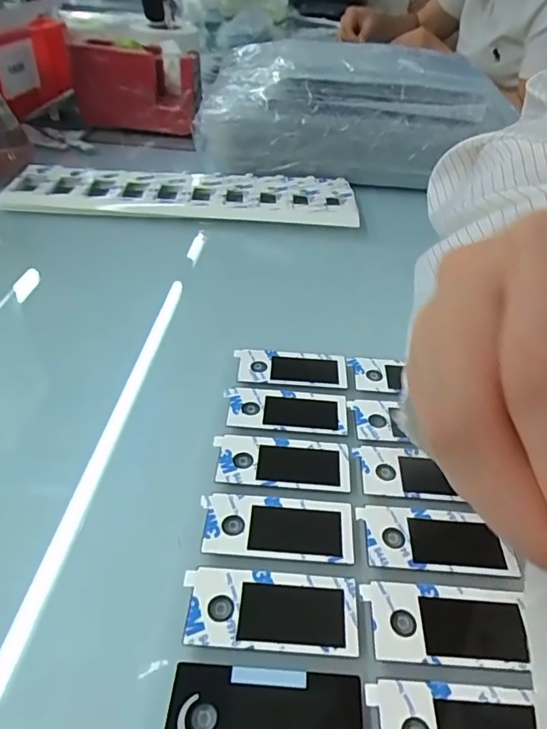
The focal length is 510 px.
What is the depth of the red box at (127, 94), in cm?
56.6
